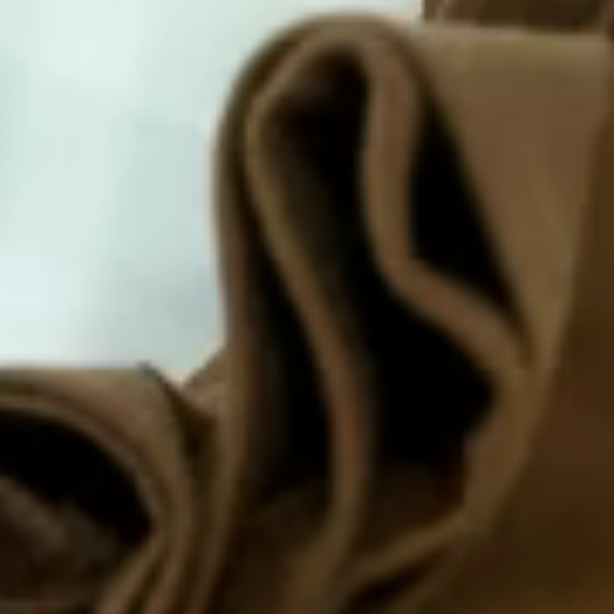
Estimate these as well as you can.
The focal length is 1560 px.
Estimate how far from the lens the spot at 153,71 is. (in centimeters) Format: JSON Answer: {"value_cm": 34.5}
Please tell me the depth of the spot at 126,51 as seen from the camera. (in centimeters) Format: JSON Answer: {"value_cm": 35.1}
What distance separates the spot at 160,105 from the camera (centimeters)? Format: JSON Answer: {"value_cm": 34.4}
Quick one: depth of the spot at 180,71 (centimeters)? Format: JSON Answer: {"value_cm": 34.0}
